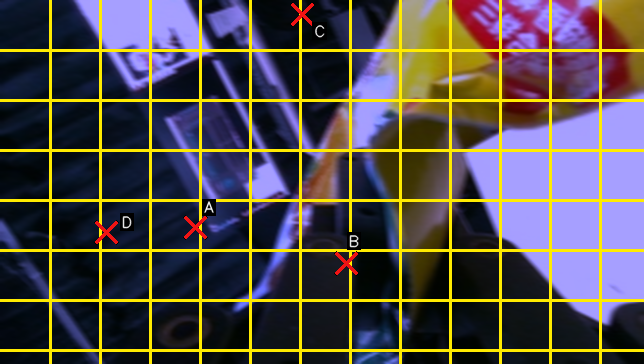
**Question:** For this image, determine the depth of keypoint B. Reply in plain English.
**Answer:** Relative to the camera, keypoint B sits at a depth of 7 centimeters.

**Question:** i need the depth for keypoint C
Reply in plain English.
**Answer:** The z-distance from the camera to keypoint C is 125 centimeters.

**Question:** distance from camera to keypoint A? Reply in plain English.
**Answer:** The distance between the lens and keypoint A is 242 centimeters.

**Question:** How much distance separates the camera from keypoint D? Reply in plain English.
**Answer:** The distance between the lens and keypoint D is 240 centimeters.

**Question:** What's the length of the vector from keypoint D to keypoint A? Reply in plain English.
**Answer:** As the crow flies, keypoint D to keypoint A is 48 centimeters.

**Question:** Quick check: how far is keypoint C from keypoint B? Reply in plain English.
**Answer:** The real-world distance between keypoint C and keypoint B is approximately 128 centimeters.

